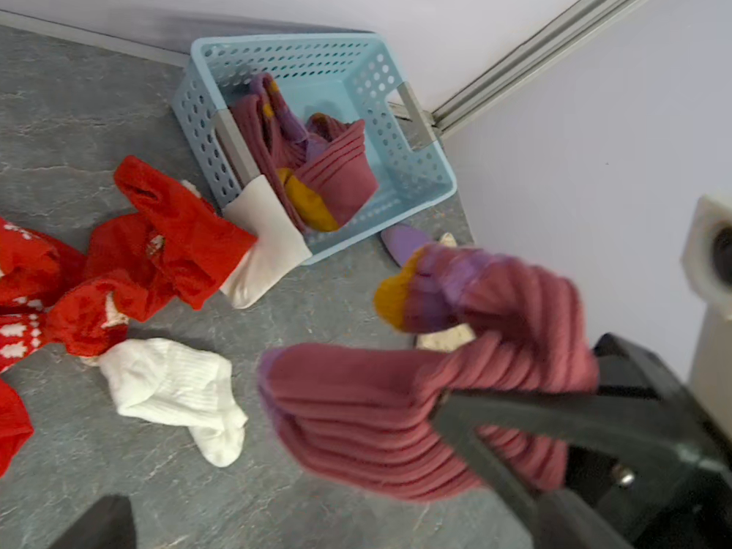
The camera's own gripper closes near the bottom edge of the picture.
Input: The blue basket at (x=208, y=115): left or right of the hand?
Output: left
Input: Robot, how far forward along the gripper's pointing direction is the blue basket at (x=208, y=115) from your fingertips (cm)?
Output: 38.6 cm or so.
